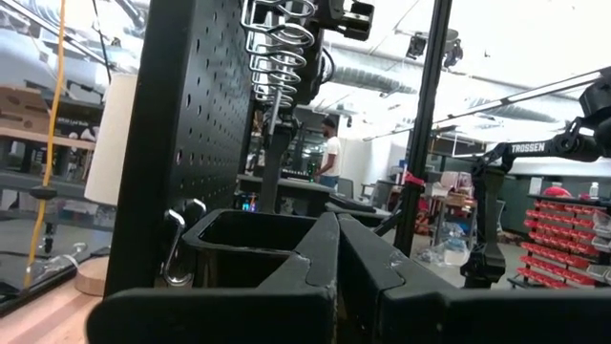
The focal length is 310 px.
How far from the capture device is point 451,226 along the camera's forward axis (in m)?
5.366

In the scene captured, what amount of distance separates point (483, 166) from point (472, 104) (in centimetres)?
420.2

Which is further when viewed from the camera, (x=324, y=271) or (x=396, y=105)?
(x=396, y=105)

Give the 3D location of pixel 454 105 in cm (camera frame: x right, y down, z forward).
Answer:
(217.0, -103.4, 455.0)

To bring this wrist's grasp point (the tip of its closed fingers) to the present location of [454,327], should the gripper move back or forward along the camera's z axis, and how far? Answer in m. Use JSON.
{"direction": "back", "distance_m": 0.073}

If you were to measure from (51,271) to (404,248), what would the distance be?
794 millimetres

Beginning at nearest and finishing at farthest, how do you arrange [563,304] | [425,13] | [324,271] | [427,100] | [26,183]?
[563,304], [324,271], [427,100], [26,183], [425,13]

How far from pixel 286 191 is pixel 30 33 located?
4186 millimetres

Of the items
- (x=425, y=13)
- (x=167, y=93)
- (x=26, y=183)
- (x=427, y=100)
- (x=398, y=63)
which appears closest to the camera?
(x=167, y=93)

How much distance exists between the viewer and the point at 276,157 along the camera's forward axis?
2.345ft

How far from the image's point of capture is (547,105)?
4461mm

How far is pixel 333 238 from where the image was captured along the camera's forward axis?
8.2 centimetres

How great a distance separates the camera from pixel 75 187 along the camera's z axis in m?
2.215

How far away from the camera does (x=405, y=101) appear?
15.872ft

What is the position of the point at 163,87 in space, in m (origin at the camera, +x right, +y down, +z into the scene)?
(-0.065, -0.040, 0.139)

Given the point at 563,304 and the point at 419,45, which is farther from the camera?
the point at 419,45

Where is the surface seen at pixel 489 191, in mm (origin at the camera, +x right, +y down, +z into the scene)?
(497, 44, 843)

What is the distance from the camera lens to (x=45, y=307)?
20.97 inches

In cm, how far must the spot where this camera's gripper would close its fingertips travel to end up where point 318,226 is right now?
2.0

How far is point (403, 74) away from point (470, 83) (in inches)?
37.36

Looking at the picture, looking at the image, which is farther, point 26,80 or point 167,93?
point 26,80

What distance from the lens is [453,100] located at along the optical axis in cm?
451.9

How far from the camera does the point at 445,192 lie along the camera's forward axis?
17.216 feet

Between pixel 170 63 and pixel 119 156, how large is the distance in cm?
54.9

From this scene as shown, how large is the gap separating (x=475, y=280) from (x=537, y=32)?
140.38 inches

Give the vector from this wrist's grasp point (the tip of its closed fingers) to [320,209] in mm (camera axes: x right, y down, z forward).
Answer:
(47, 138, 1326)

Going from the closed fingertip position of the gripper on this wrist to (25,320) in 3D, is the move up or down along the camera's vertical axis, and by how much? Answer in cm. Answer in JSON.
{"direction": "down", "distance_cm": 21.0}
